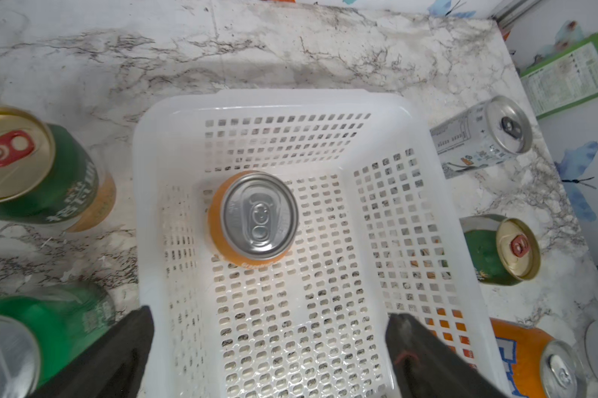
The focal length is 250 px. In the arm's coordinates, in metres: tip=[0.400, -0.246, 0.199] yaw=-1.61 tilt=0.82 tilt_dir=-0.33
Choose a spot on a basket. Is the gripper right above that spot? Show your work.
Basket: at (271, 333)
Where the gripper would land: (217, 288)
Error right in the picture ≈ 0.057 m
Error up in the picture ≈ -0.042 m
Picture right, in the arm's axes = (cos(yaw), sin(yaw)) = (cos(-1.61), sin(-1.61)) = (-0.039, -0.999)
Picture up, in the arm's axes = (-sin(yaw), cos(yaw)) = (0.999, -0.039)
Move = error right × picture right + error up × picture up = 0.057 × (-0.039, -0.999) + (-0.042) × (0.999, -0.039) = (-0.044, -0.055) m
Goal = tip + move = (0.400, -0.246) + (-0.044, -0.055) = (0.356, -0.301) m
Length of the move = √((-0.044)² + (-0.055)²) = 0.070 m
Lined up (within 0.02 m)? 0.070 ≥ 0.02, so no
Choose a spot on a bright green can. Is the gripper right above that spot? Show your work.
Bright green can: at (13, 340)
Where the gripper would land: (217, 288)
Error right in the picture ≈ -0.111 m
Error up in the picture ≈ -0.012 m
Picture right, in the arm's axes = (cos(yaw), sin(yaw)) = (cos(-1.61), sin(-1.61)) = (-0.039, -0.999)
Picture up, in the arm's axes = (-sin(yaw), cos(yaw)) = (0.999, -0.039)
Move = error right × picture right + error up × picture up = -0.111 × (-0.039, -0.999) + (-0.012) × (0.999, -0.039) = (-0.008, 0.111) m
Goal = tip + move = (0.400, -0.246) + (-0.008, 0.111) = (0.392, -0.135) m
Length of the move = √((-0.008)² + 0.111²) = 0.111 m
Lined up (within 0.02 m)? 0.111 ≥ 0.02, so no
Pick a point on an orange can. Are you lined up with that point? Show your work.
Orange can: at (253, 208)
Where the gripper would land: (217, 288)
Error right in the picture ≈ 0.008 m
Error up in the picture ≈ 0.053 m
Picture right, in the arm's axes = (cos(yaw), sin(yaw)) = (cos(-1.61), sin(-1.61)) = (-0.039, -0.999)
Picture up, in the arm's axes = (-sin(yaw), cos(yaw)) = (0.999, -0.039)
Move = error right × picture right + error up × picture up = 0.008 × (-0.039, -0.999) + 0.053 × (0.999, -0.039) = (0.053, -0.010) m
Goal = tip + move = (0.400, -0.246) + (0.053, -0.010) = (0.453, -0.256) m
Length of the move = √(0.053² + (-0.010)²) = 0.054 m
Lined up (within 0.02 m)? 0.054 ≥ 0.02, so no
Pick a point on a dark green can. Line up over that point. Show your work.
Dark green can: at (503, 249)
Where the gripper would land: (217, 288)
Error right in the picture ≈ 0.247 m
Error up in the picture ≈ 0.034 m
Picture right, in the arm's axes = (cos(yaw), sin(yaw)) = (cos(-1.61), sin(-1.61)) = (-0.039, -0.999)
Picture up, in the arm's axes = (-sin(yaw), cos(yaw)) = (0.999, -0.039)
Move = error right × picture right + error up × picture up = 0.247 × (-0.039, -0.999) + 0.034 × (0.999, -0.039) = (0.024, -0.248) m
Goal = tip + move = (0.400, -0.246) + (0.024, -0.248) = (0.424, -0.494) m
Length of the move = √(0.024² + (-0.248)²) = 0.249 m
Lined up already (within 0.02 m)? 0.249 ≥ 0.02, so no
